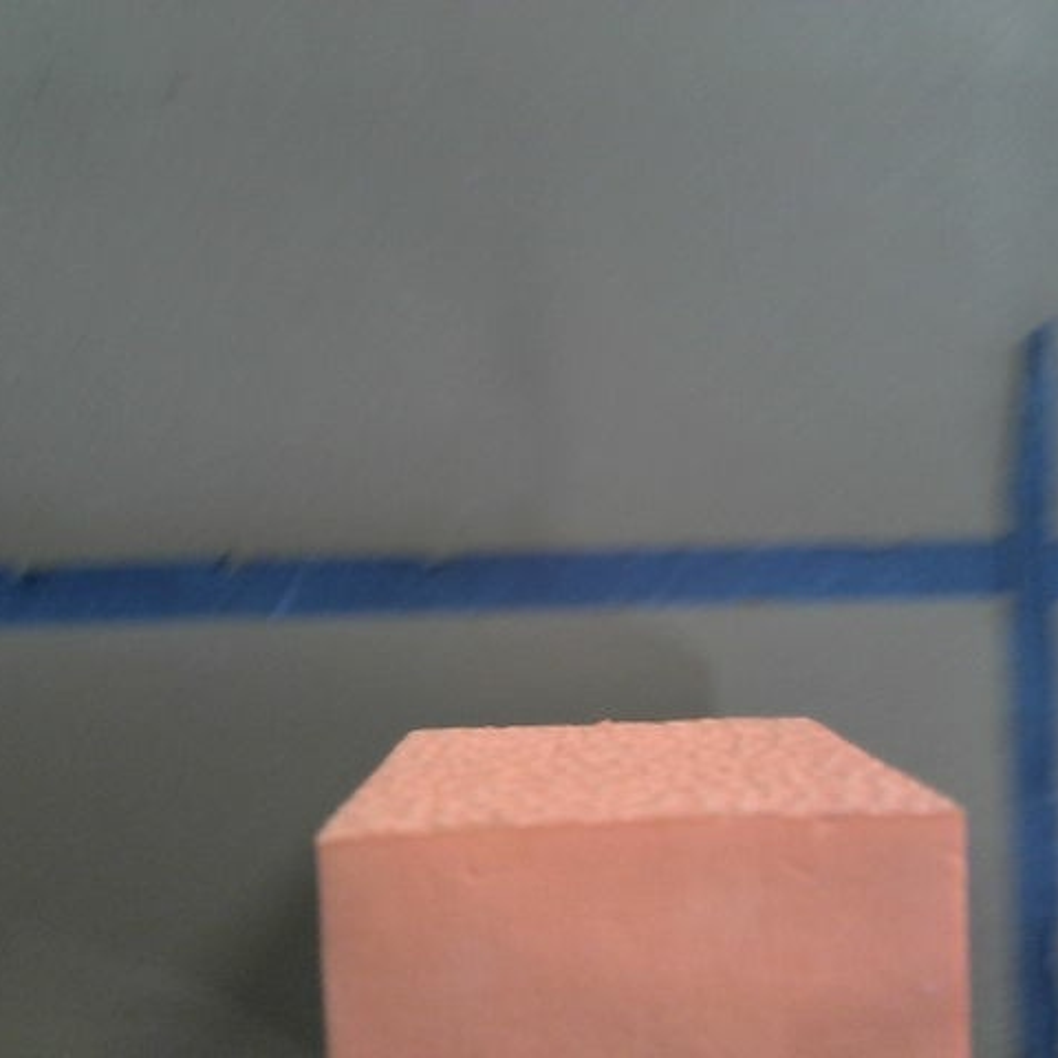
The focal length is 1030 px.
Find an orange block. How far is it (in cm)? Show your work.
Pixel: (688, 887)
Edges: (322, 888), (964, 888)
Size in the image = 964 − 322 = 642 px
True size ≈ 6.0 cm
Distance = focal length × true size / size in the image = 1030 × 6.0 / 642 = 9.6 cm
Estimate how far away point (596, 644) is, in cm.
16.7
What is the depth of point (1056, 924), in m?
0.169
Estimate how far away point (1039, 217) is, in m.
0.170
